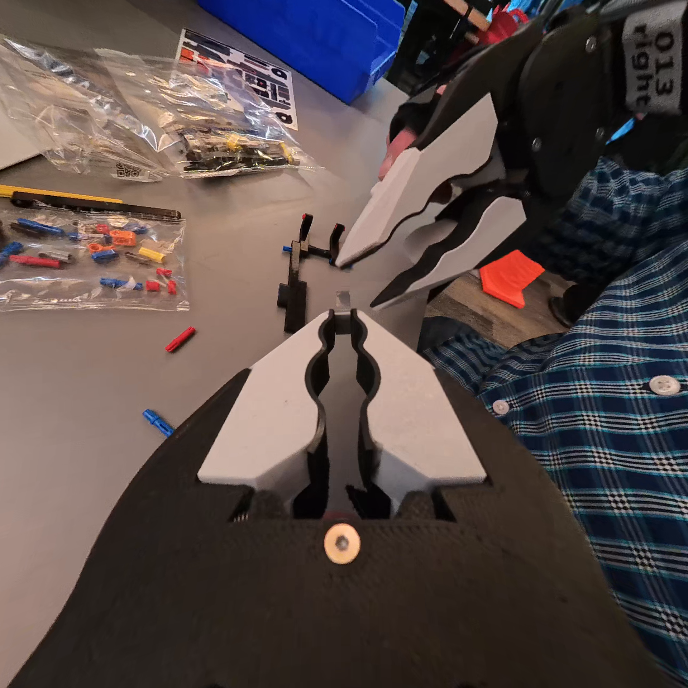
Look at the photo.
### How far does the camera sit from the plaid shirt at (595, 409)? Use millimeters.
Around 166 mm

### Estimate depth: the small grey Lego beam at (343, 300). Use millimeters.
Around 153 mm

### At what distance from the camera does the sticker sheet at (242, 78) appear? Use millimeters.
Around 395 mm

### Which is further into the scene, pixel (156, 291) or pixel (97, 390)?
Pixel (156, 291)

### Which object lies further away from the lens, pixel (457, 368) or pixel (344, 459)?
Pixel (457, 368)

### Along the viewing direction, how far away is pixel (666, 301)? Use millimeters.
Around 194 mm

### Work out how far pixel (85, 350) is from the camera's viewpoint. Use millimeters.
Around 181 mm

